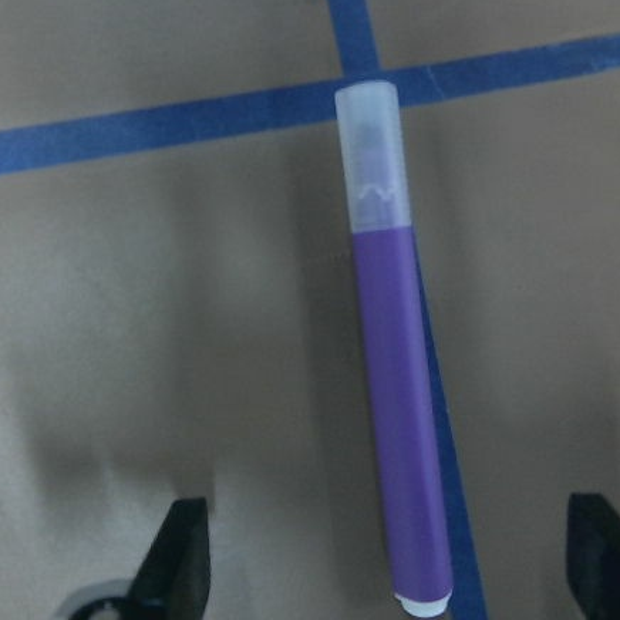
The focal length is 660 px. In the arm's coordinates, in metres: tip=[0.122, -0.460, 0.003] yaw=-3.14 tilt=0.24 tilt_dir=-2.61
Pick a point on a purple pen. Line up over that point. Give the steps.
Purple pen: at (366, 107)
Going straight down, the gripper lands at: (377, 507)
Error right in the image ≈ -0.003 m
Error up in the image ≈ 0.100 m
Image right, in the arm's axes = (cos(yaw), sin(yaw)) = (cos(-3.14), sin(-3.14)) = (-1.000, -0.002)
Image up, in the arm's axes = (-sin(yaw), cos(yaw)) = (0.002, -1.000)
Move = error right * image right + error up * image up = -0.003 * (-1.000, -0.002) + 0.100 * (0.002, -1.000) = (0.003, -0.100) m
Goal = tip + move = (0.122, -0.460) + (0.003, -0.100) = (0.125, -0.560) m
Length of the move = sqrt(0.003^2 + (-0.100)^2) = 0.100 m
Lined up to begin with (within 0.02 m)? 0.100 >= 0.02, so no
